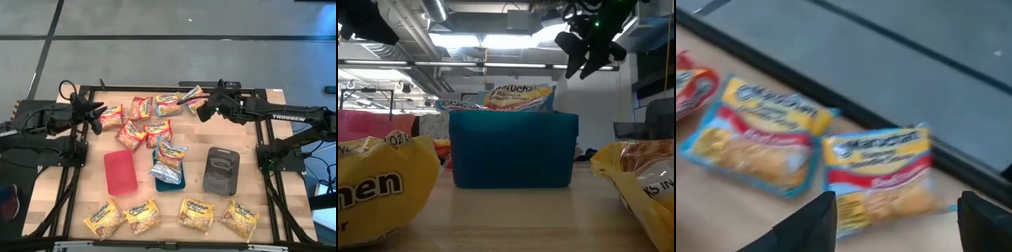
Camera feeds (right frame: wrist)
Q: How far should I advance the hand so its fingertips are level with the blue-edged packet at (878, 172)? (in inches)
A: Roughly 7.3 in ahead of the tips.
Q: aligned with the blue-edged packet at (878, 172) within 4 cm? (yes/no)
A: no
